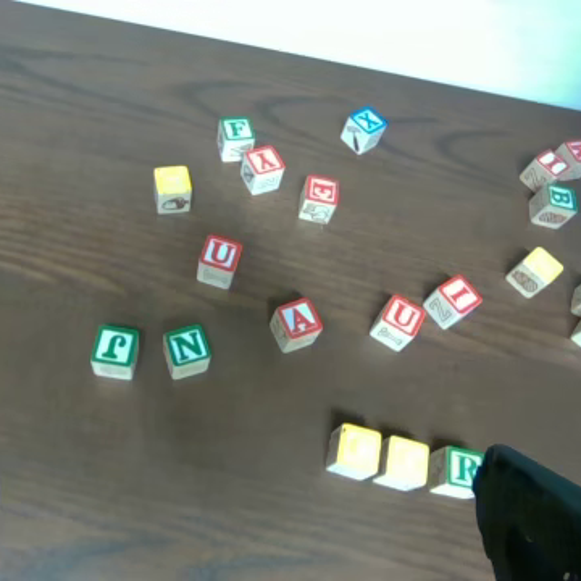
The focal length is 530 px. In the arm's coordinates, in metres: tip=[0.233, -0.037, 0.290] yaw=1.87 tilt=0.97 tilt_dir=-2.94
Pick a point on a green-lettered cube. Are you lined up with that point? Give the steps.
Green-lettered cube: pixel (186, 346)
Going straight down, the gripper lands at: (165, 553)
Error right in the picture ≈ 0.006 m
Error up in the picture ≈ 0.139 m
Picture right, in the arm's axes = (cos(yaw), sin(yaw)) = (cos(1.87), sin(1.87)) = (-0.295, 0.956)
Picture up, in the arm's axes = (-sin(yaw), cos(yaw)) = (-0.956, -0.295)
Move = error right × picture right + error up × picture up = 0.006 × (-0.295, 0.956) + 0.139 × (-0.956, -0.295) = (-0.135, -0.035) m
Goal = tip + move = (0.233, -0.037) + (-0.135, -0.035) = (0.098, -0.072) m
Length of the move = √((-0.135)² + (-0.035)²) = 0.139 m
Lined up (within 0.02 m)? 0.139 ≥ 0.02, so no
